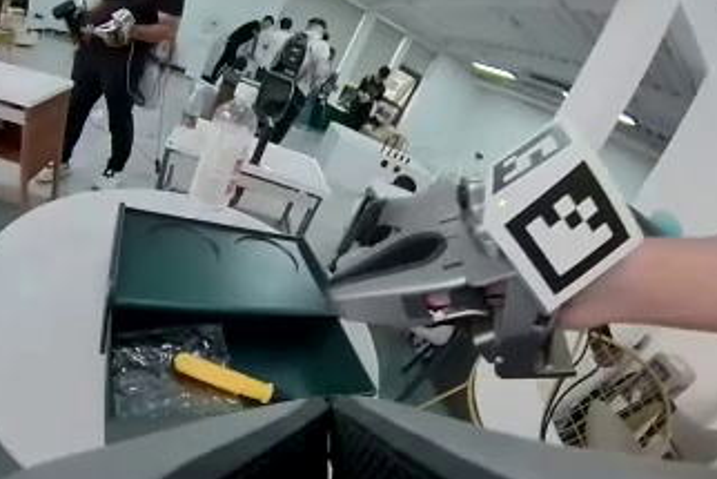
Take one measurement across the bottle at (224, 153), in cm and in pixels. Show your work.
True size ≈ 18.2 cm
Edge pixels: (207, 206), (247, 86)
Apparent size = √((247 - 207)² + (206 - 86)²) = 126 px
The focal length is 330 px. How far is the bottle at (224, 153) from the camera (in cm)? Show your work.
Depth = focal length · true size / apparent size = 330 · 18.2 / 126 = 47.7 cm
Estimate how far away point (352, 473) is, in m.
0.095
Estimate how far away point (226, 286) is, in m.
0.332
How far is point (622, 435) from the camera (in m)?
0.883
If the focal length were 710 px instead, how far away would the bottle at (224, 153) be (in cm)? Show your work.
Depth = focal length · true size / apparent size = 710 · 18.2 / 126 = 102.6 cm
